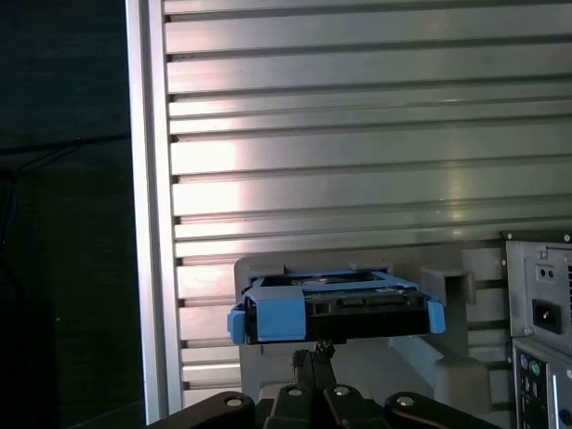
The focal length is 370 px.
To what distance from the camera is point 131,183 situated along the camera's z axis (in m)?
1.160

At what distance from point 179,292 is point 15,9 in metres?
1.393

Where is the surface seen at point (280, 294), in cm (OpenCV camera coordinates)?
(-0.3, 4.6, 21.1)

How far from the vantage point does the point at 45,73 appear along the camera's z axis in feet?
3.976

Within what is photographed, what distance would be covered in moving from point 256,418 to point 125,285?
45.77 inches

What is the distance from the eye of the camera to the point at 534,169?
35.9cm

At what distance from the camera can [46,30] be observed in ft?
4.004

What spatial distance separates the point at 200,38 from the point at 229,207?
16.8 centimetres

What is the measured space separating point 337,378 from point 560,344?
0.624 feet

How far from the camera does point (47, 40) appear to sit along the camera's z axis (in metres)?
1.218

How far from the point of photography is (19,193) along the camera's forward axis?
3.820ft

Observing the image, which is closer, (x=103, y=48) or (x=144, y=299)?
(x=144, y=299)

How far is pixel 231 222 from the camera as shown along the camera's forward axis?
1.167 feet

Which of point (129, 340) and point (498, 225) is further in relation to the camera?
point (129, 340)

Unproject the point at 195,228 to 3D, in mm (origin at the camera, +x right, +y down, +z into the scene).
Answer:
(-87, 14, 356)

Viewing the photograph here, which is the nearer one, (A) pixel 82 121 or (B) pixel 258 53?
(B) pixel 258 53

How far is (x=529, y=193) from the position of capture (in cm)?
35.8

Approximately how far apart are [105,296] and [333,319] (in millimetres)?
1136

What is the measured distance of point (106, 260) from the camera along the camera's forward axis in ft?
3.777

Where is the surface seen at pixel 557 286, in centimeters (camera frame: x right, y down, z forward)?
(22.6, 5.9, 29.9)

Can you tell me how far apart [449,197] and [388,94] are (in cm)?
11.8
